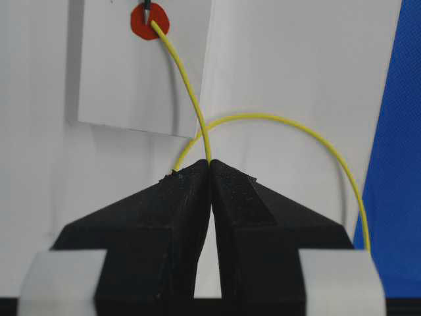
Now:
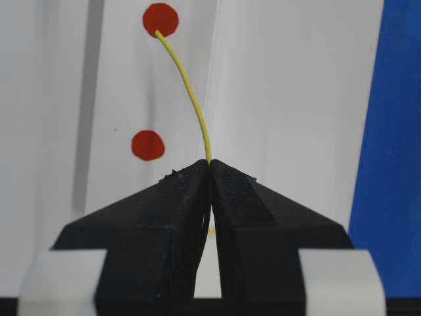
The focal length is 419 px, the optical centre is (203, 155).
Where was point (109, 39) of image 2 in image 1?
out of view
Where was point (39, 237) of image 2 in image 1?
[29, 132]
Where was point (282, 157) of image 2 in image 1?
[300, 46]
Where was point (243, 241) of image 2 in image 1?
on the gripper
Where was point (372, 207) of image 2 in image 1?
[397, 106]
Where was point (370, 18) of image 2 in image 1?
out of view
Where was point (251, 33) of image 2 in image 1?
out of view
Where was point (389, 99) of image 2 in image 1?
out of view
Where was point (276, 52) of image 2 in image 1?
out of view
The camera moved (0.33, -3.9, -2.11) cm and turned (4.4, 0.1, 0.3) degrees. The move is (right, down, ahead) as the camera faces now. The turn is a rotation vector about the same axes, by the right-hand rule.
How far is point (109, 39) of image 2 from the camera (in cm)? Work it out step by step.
In image 1: out of view, so can't triangulate
Depth by eye ≈ 20.0 cm
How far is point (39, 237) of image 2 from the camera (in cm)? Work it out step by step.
In image 1: (29, 132)
Lens distortion: small
With the camera's turn undone = (29, 132) rotated by (-4.4, -0.1, -0.3) degrees = (28, 165)
Disparity in y = 165 − 237 = -72 px
Pixels from centre = 165 − 155 = 10 px
Depth = (focal length × move down − pixels from centre × move ahead) ÷ disparity = (419 × (-3.9) − 10 × (-2.11)) ÷ (-72) = (-1634.1 − (-21.1)) ÷ (-72) = -1613 ÷ (-72) = 22.4 cm
